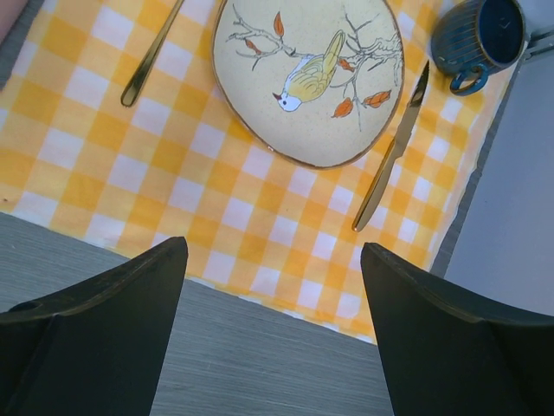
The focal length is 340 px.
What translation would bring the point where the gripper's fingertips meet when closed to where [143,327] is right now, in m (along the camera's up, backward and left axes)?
(-0.019, 0.045, 0.039)

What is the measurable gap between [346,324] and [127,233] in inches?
9.55

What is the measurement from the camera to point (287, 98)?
322 mm

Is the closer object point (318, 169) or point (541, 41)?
point (318, 169)

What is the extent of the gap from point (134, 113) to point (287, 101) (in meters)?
0.137

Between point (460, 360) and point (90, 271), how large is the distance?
28.6 cm

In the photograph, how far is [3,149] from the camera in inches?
9.65

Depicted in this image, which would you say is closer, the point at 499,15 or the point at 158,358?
the point at 158,358

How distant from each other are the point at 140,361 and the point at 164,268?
0.032 m

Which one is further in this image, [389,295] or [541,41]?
[541,41]

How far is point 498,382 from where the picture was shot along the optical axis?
61mm

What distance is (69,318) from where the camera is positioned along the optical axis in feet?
0.221

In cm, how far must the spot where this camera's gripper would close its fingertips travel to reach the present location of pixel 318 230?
20.9

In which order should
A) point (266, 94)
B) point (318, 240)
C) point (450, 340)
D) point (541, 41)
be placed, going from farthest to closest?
point (541, 41) > point (318, 240) > point (266, 94) > point (450, 340)

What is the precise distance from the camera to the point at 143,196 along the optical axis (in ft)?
0.938

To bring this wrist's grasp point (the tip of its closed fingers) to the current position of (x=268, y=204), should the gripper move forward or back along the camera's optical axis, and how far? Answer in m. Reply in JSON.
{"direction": "forward", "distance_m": 0.181}

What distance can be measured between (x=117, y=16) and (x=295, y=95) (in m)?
0.162

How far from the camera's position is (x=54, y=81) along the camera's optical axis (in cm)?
25.5

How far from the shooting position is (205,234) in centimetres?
30.8

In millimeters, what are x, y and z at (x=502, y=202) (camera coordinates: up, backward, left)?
(7, -446, -298)

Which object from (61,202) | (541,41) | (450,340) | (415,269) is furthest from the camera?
(541,41)

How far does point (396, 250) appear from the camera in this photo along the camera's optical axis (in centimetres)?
39.4

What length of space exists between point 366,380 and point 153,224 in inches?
12.07

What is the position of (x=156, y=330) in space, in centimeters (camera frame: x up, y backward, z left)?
(-4.2, -11.5, 4.2)

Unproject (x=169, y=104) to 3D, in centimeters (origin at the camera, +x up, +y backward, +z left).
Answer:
(8.8, -28.9, 9.3)

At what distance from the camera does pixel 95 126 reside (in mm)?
269

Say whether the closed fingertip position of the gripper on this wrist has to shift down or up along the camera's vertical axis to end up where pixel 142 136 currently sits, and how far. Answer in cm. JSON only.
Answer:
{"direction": "up", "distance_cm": 7.7}
